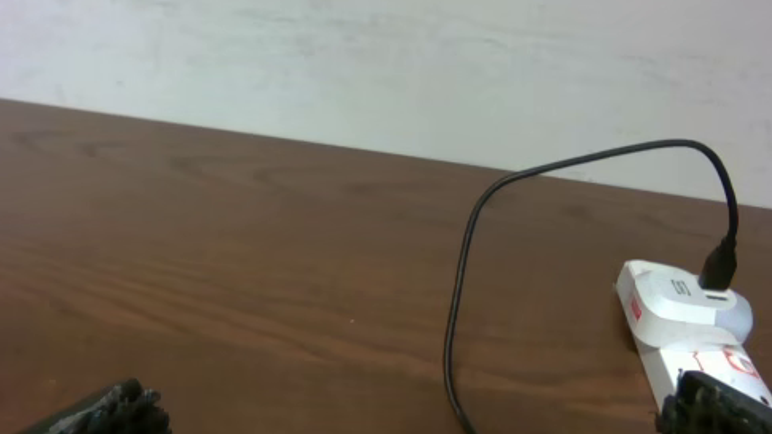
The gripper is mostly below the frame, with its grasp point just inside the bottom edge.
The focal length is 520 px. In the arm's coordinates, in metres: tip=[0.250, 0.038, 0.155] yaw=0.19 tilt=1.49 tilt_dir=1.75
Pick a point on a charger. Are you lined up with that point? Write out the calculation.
Charger: at (688, 306)
Going straight down, the gripper lands: below the image
Offset right in the image ≈ 0.185 m
Offset up in the image ≈ 0.194 m
Image right, in the arm's axes = (cos(yaw), sin(yaw)) = (cos(0.19), sin(0.19)) = (0.982, 0.189)
Image up, in the arm's axes = (-sin(yaw), cos(yaw)) = (-0.189, 0.982)
Move = offset right × image right + offset up × image up = 0.185 × (0.982, 0.189) + 0.194 × (-0.189, 0.982) = (0.145, 0.225) m
Target = tip + move = (0.250, 0.038) + (0.145, 0.225) = (0.395, 0.263) m
Distance to move = √(0.145² + 0.225²) = 0.268 m
Lined up (within 0.02 m)? 0.268 ≥ 0.02, so no
